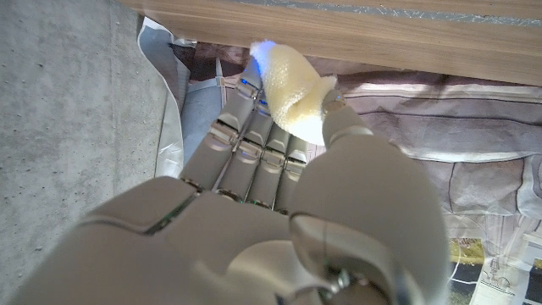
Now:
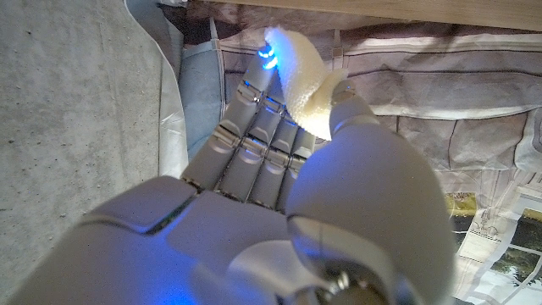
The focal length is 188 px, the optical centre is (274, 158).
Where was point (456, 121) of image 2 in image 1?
[454, 164]
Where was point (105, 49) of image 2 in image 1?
[113, 82]
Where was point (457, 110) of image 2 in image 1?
[454, 153]
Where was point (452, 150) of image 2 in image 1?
[453, 192]
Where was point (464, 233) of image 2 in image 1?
[474, 284]
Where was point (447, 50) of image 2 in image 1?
[439, 97]
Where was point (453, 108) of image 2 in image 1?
[450, 151]
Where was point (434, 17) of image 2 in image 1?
[425, 67]
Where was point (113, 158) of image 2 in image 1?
[105, 187]
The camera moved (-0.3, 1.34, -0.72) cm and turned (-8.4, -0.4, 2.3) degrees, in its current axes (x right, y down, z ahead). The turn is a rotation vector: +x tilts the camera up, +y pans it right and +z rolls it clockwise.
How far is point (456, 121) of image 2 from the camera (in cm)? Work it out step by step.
Match in image 1: (454, 164)
Lens distortion: small
Without the rotation = (454, 164) rotated by (8.4, 0.4, -2.3) degrees = (458, 129)
Shift in y = 129 − 121 = 8 px, too small to triangulate
Depth ≈ 55.2 cm
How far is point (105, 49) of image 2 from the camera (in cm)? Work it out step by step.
Match in image 1: (113, 82)
Lens distortion: small, but non-square pixels can throw off triangulation
Depth ≈ 41.7 cm
